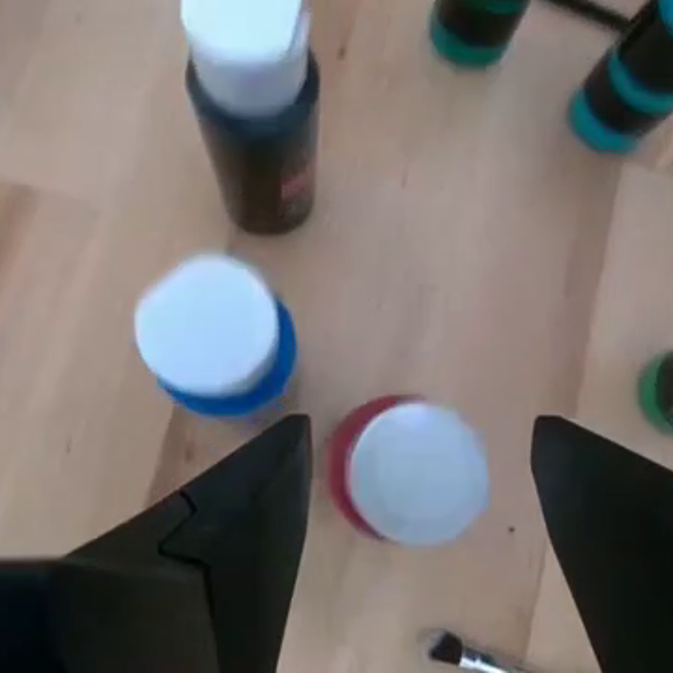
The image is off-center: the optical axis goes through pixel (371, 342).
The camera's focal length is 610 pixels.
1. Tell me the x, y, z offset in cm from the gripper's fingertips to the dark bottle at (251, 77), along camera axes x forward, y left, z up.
(1.8, 3.6, 7.5)
